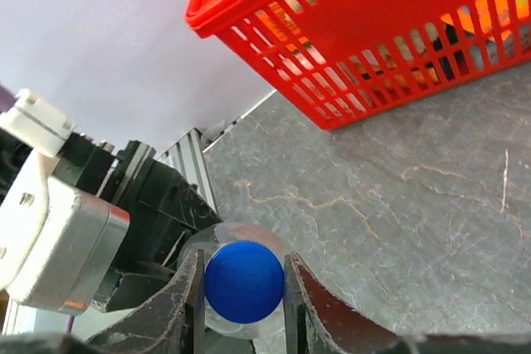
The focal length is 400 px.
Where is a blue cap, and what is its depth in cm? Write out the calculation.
Location: (244, 277)
Edges: (244, 241), (244, 322)
Apparent size = 322 − 241 = 81 px
Real size ≈ 2.8 cm
Distance from the camera = focal length × real size / apparent size = 400 × 2.8 / 81 = 13.8 cm
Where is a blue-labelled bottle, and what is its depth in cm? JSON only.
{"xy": [244, 253], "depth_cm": 14.1}
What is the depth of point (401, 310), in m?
0.377
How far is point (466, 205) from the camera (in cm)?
38.6
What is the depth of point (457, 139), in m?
0.426
